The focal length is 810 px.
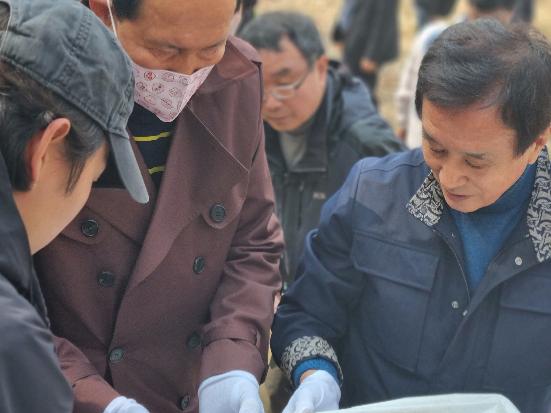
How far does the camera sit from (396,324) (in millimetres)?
1992

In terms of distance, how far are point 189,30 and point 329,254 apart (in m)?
0.66

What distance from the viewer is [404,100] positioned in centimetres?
467

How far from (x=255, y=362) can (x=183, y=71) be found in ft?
2.40

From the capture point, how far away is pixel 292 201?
122 inches

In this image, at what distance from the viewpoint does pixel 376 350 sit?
6.76 ft

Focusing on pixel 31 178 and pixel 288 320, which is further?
pixel 288 320

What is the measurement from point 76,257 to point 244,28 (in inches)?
70.3

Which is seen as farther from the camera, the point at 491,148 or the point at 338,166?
the point at 338,166

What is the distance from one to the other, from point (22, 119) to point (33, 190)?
120 mm

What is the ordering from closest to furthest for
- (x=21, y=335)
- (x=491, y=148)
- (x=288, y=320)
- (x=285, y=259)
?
(x=21, y=335) < (x=491, y=148) < (x=288, y=320) < (x=285, y=259)

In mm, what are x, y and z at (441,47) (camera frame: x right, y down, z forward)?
(374, -359, 1810)

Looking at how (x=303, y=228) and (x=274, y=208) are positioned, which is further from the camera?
(x=303, y=228)

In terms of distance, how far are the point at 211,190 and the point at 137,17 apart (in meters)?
0.44

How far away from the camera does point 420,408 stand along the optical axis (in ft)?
6.19

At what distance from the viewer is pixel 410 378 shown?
2030mm

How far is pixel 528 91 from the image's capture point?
1752 millimetres

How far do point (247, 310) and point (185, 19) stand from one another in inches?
28.6

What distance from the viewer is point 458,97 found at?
5.72 ft

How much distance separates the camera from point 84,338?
6.48 ft

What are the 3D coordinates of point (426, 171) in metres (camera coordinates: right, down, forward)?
(0.38, -0.09, 2.01)

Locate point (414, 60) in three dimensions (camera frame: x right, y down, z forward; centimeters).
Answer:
(77, -80, 444)

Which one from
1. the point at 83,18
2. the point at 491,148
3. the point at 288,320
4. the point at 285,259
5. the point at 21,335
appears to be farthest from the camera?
the point at 285,259
